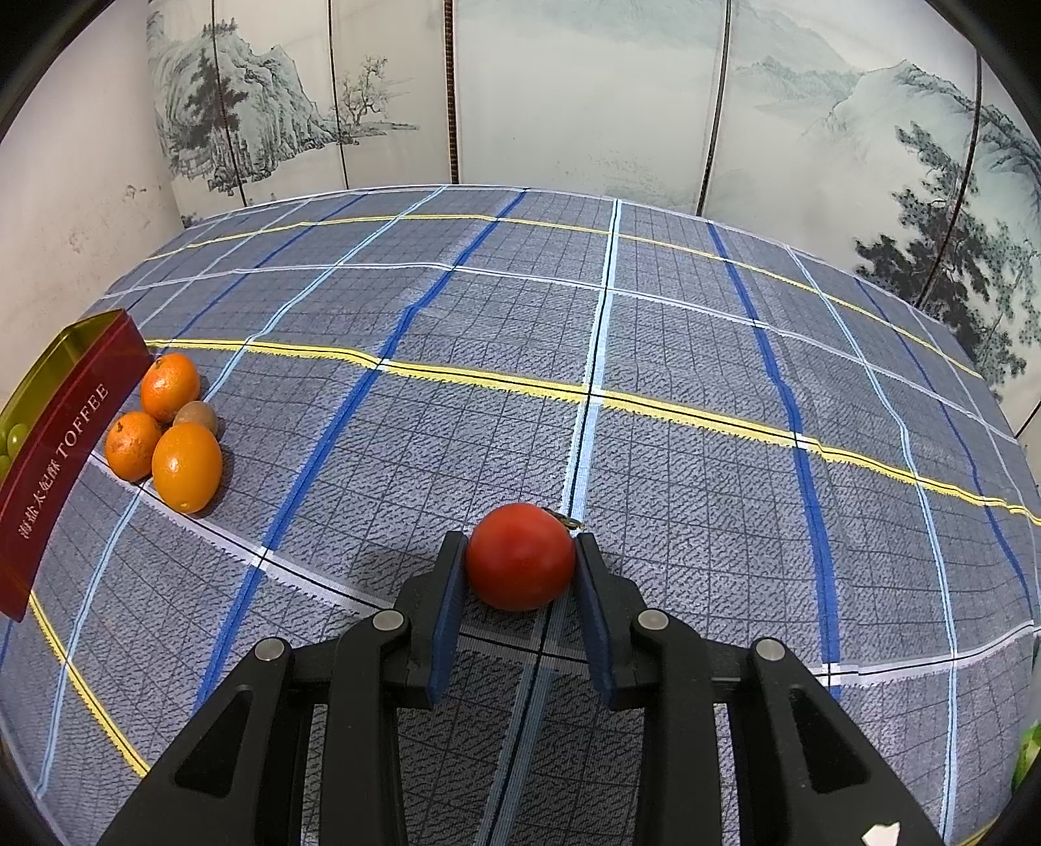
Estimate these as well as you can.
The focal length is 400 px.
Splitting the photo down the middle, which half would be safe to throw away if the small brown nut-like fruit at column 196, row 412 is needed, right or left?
Right
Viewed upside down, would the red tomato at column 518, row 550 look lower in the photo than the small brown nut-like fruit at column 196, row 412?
No
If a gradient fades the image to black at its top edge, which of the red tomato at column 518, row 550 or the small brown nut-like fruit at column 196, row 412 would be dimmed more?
The small brown nut-like fruit
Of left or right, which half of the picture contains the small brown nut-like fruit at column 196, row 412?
Left
